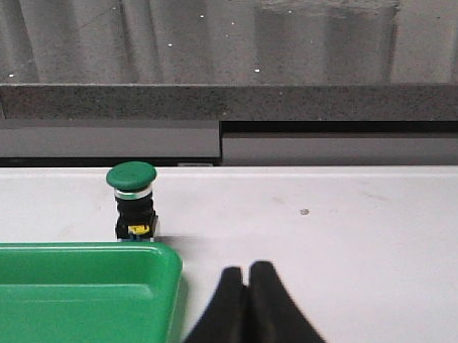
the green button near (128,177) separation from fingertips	280 millimetres.
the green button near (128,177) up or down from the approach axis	Down.
